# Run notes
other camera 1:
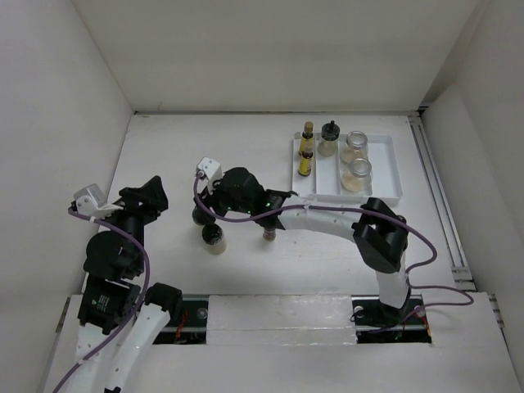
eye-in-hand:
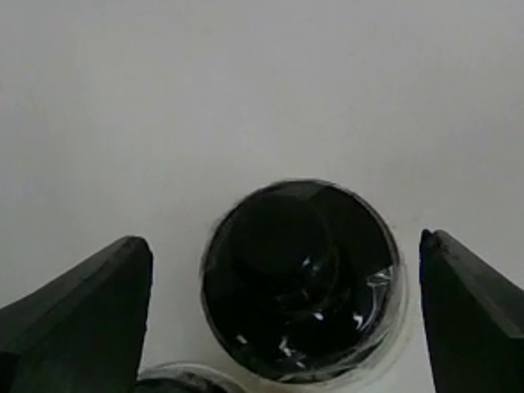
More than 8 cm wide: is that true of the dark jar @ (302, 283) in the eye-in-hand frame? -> no
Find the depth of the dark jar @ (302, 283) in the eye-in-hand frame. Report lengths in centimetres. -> Roughly 16.6 cm from the viewpoint.
